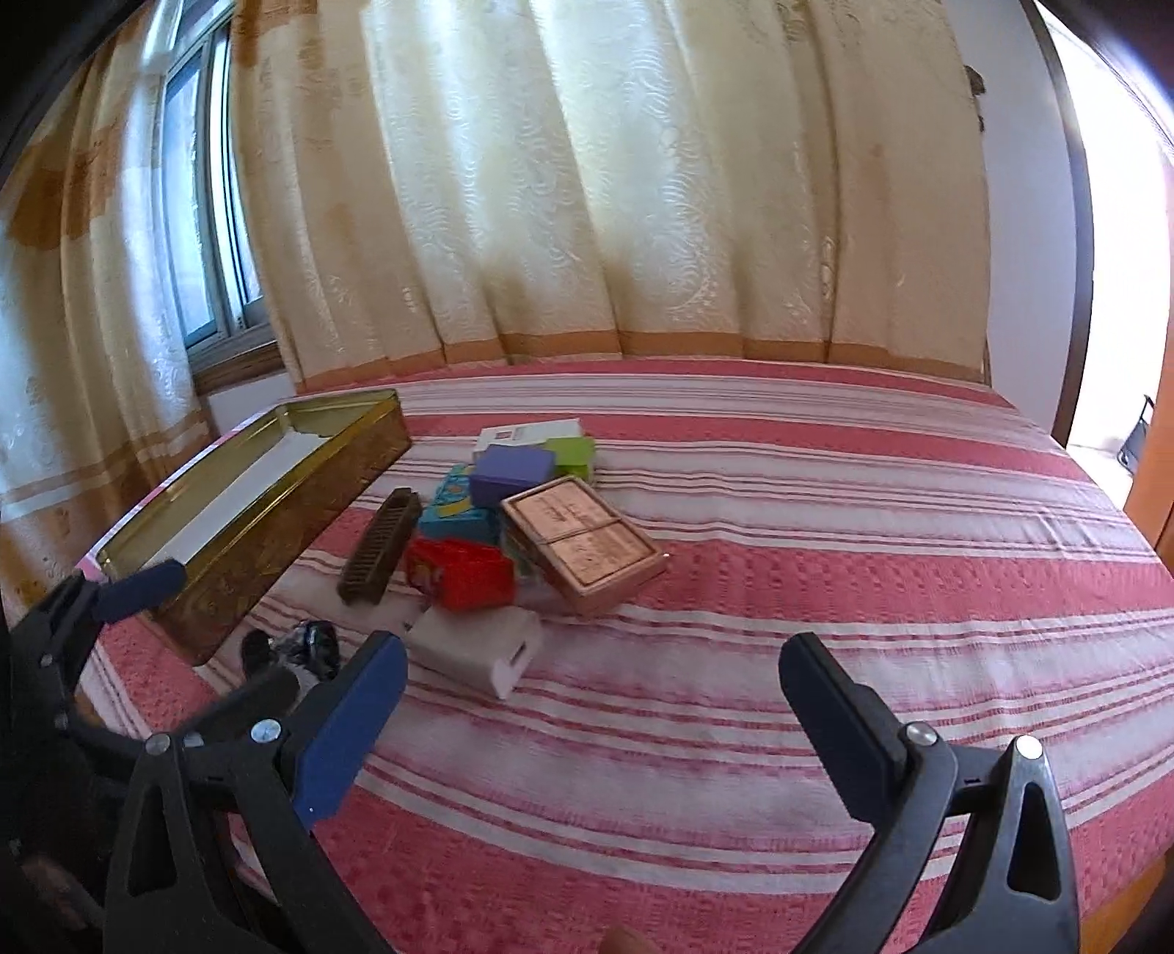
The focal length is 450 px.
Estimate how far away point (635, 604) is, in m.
0.21
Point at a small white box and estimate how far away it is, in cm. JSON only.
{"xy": [483, 650], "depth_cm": 16.5}
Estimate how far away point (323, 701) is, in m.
0.07
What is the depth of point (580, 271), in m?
0.48
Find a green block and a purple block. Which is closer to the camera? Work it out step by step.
Green block: pixel (572, 452), depth ≈ 27.5 cm
Purple block: pixel (503, 472), depth ≈ 22.4 cm
Comparison: 22.4 < 27.5
Closer: purple block
